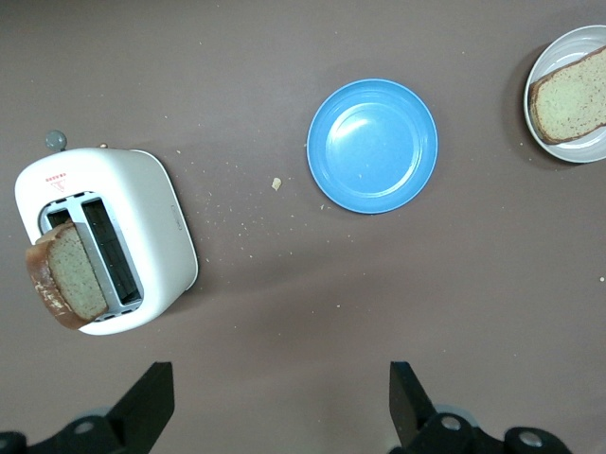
1. For the toaster at column 115, row 193, what's the left/right correction for the gripper? Use inches. Reply in plain English.
Seen from the wrist camera, the toaster at column 115, row 193 is offset from the fingertips by 8.1 in left.
2. In the approach direction, what's the distance between the fingertips and the toaster at column 115, row 193? Use inches. Reply in plain English.
Along where the gripper points, the separation between its tips and the toaster at column 115, row 193 is 10.1 in.
3. image from the wrist: is it up or down to get on the toaster at column 115, row 193
Reply in plain English.
To face the toaster at column 115, row 193 head-on, the arm should shift in its camera frame up.
